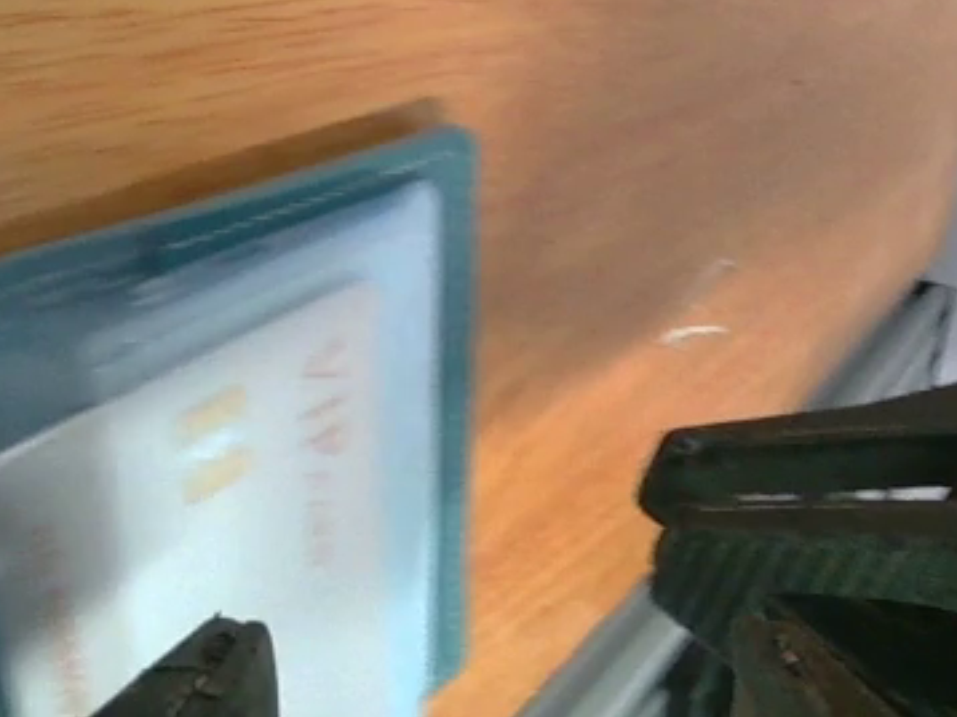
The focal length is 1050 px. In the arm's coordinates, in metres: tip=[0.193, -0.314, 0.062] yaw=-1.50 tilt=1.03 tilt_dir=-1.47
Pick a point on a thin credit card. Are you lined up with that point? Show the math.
Thin credit card: at (215, 490)
Going straight down, the gripper lands at: (196, 538)
Error right in the picture ≈ 0.003 m
Error up in the picture ≈ 0.004 m
Picture right, in the arm's axes = (cos(yaw), sin(yaw)) = (cos(-1.50), sin(-1.50)) = (0.071, -0.997)
Picture up, in the arm's axes = (-sin(yaw), cos(yaw)) = (0.997, 0.071)
Move = error right * picture right + error up * picture up = 0.003 * (0.071, -0.997) + 0.004 * (0.997, 0.071) = (0.004, -0.003) m
New position = tip + move = (0.193, -0.314) + (0.004, -0.003) = (0.197, -0.317) m
Length of the move = sqrt(0.004^2 + (-0.003)^2) = 0.005 m
Lined up (within 0.02 m)? 0.005 < 0.02, so yes
